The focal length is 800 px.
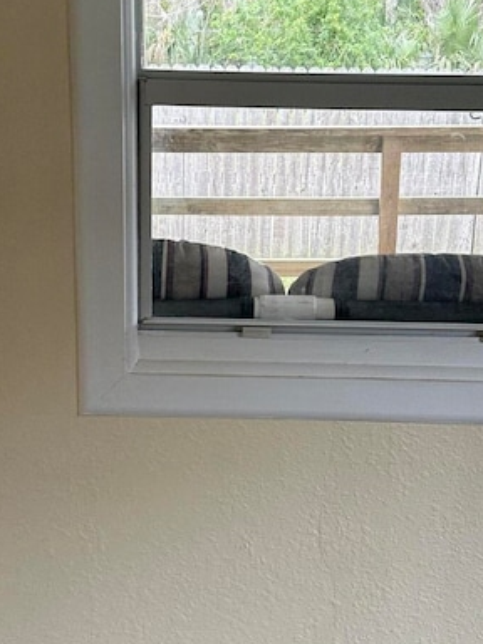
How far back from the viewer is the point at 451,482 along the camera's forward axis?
150 centimetres

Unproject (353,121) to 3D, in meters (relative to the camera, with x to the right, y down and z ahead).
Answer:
(0.20, -0.35, 1.41)

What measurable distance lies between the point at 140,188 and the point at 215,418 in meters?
0.44

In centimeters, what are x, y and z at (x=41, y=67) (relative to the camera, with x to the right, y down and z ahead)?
(-33, -42, 131)

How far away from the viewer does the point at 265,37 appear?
1.38 m

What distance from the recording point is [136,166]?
140cm

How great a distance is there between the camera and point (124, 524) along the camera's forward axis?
1.50 m

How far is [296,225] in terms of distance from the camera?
57.7 inches

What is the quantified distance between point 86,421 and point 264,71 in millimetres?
703

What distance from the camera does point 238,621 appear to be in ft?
5.08

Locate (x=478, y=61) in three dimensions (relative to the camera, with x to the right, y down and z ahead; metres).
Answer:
(0.41, -0.45, 1.39)

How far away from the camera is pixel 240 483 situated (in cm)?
149

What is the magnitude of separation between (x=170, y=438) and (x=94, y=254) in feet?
1.20

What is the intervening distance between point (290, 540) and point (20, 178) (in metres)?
0.83

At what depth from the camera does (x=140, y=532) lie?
150cm

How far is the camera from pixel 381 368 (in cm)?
148

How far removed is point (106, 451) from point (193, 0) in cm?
82

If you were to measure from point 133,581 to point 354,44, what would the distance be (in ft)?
3.50
